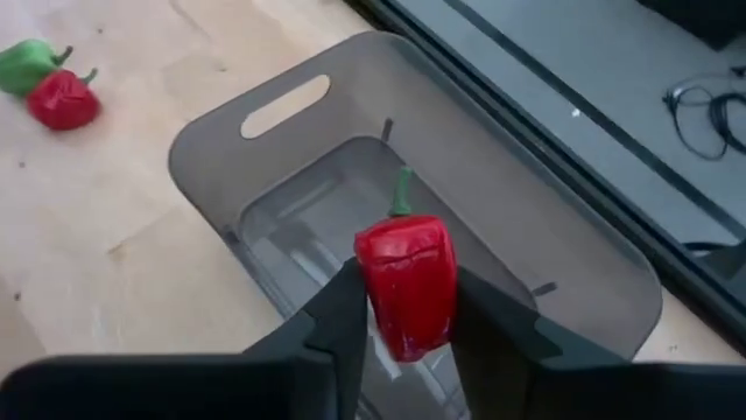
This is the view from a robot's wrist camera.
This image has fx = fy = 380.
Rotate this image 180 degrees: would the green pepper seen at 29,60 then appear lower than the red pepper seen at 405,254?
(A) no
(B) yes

B

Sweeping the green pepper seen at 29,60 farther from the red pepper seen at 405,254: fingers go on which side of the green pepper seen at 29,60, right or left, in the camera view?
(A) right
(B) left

A

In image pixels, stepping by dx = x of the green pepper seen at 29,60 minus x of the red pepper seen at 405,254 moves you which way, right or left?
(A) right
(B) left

B

